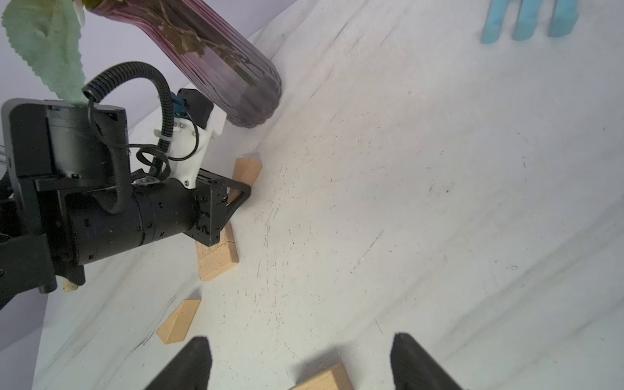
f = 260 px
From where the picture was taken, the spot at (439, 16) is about 0.321 m away.
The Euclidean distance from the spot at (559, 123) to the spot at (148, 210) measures 0.382 m.
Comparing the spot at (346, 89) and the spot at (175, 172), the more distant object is the spot at (346, 89).
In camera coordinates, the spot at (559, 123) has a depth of 0.239 m.
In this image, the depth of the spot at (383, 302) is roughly 0.258 m.
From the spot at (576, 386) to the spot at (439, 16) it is 0.350 m.
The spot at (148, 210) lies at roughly 0.244 m from the camera.
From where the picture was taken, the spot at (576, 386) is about 0.189 m away.
